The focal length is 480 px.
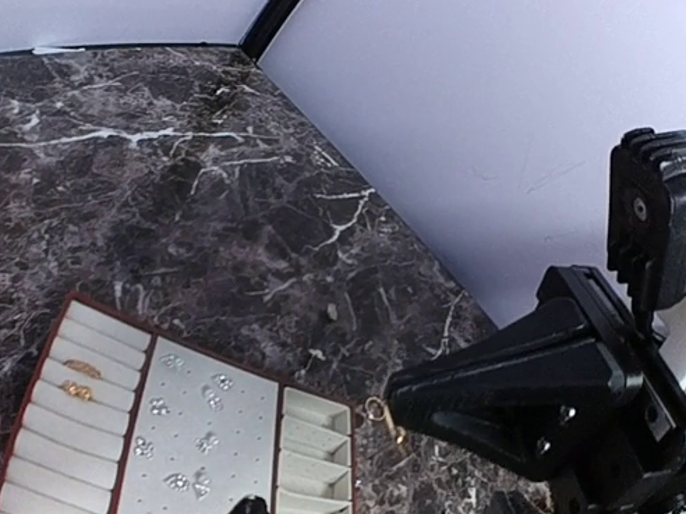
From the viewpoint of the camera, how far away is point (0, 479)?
17.3 cm

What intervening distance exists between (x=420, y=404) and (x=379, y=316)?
30.0cm

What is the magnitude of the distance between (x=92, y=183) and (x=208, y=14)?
1.210ft

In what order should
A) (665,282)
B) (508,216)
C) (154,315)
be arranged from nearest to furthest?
(665,282) → (154,315) → (508,216)

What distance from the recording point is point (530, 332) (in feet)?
0.55

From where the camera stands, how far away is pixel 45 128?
1.132 ft

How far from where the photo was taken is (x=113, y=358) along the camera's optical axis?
25.5 centimetres

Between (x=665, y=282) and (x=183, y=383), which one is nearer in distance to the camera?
(x=665, y=282)

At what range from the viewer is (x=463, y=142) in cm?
61.7

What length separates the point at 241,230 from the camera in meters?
0.42

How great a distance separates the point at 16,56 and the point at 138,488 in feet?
1.34

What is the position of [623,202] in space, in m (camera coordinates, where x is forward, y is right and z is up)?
(0.138, 0.092, 0.018)

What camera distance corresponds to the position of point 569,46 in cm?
50.7

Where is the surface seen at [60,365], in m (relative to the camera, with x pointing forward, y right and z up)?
(0.230, -0.158, -0.059)

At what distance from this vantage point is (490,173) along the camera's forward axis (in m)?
0.61

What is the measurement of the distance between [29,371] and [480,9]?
61.4 cm

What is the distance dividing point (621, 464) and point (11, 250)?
1.174ft

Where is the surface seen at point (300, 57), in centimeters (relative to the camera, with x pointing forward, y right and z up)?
(69.8, -6.8, 30.8)

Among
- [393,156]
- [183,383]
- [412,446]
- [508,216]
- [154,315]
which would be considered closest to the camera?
[183,383]

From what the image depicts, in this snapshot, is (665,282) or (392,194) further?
(392,194)

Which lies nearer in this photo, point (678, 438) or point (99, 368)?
point (678, 438)

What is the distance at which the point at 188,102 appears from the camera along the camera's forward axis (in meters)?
0.49

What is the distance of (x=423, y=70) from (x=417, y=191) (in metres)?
0.17
